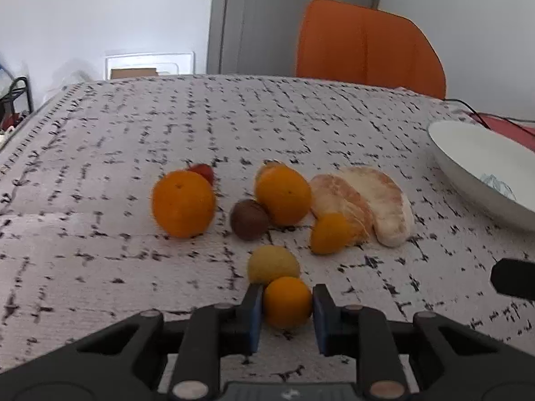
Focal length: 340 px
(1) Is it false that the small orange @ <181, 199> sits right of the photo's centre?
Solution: yes
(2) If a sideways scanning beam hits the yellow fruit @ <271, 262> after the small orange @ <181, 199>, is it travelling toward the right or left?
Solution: right
